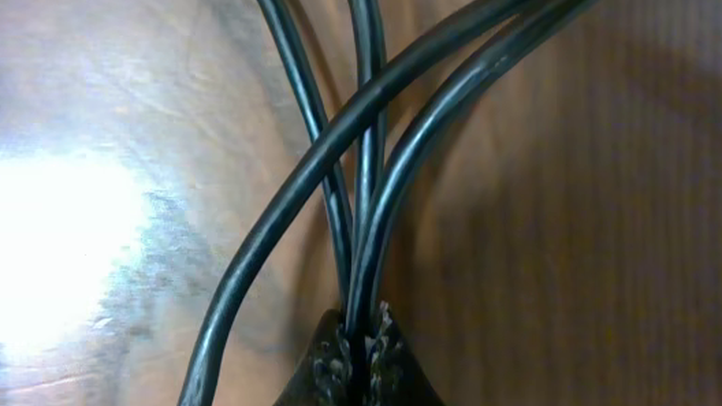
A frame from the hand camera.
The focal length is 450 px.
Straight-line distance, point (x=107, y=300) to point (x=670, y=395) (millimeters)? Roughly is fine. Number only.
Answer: 133
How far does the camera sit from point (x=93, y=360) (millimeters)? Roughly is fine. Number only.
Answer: 94
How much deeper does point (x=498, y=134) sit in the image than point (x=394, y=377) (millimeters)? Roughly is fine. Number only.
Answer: 27
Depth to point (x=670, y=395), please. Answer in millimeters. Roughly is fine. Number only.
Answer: 111
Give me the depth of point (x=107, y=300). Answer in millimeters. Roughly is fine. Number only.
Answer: 91
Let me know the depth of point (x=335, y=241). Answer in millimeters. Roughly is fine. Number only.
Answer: 89
